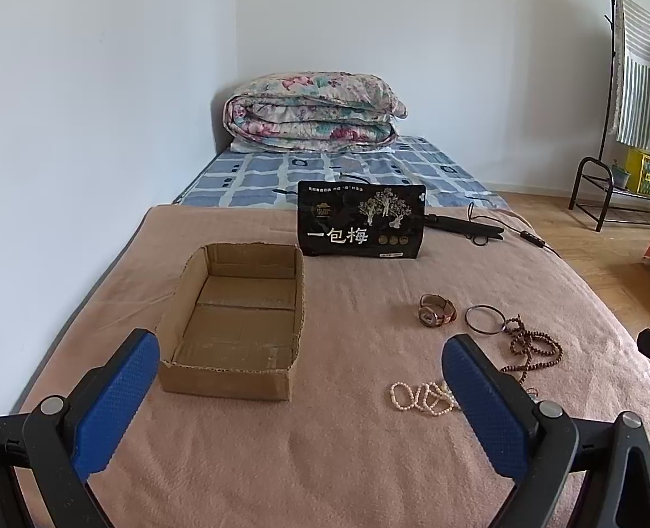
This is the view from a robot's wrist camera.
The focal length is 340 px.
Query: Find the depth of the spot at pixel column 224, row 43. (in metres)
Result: 1.264 m.
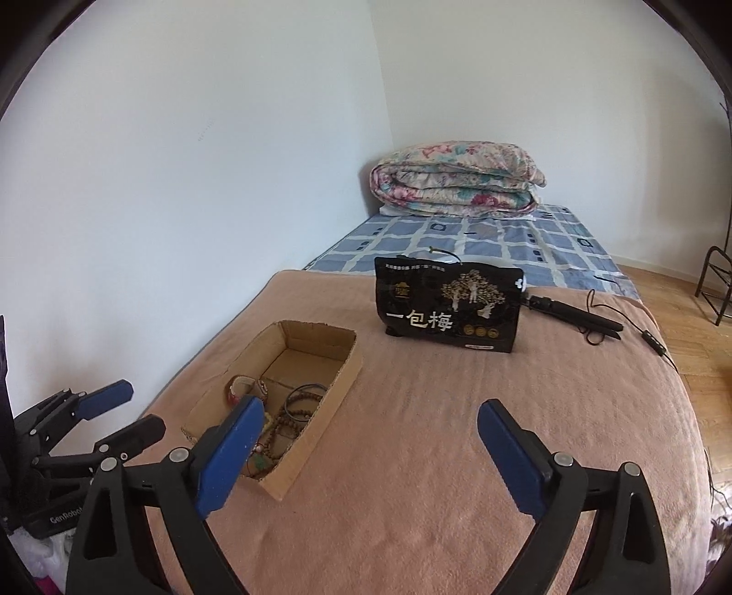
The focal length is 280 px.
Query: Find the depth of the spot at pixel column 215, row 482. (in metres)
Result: 0.067 m.
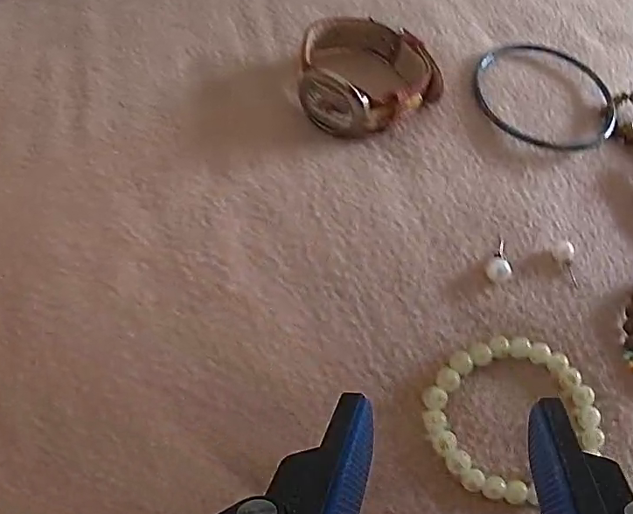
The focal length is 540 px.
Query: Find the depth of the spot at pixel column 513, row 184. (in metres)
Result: 0.207 m.
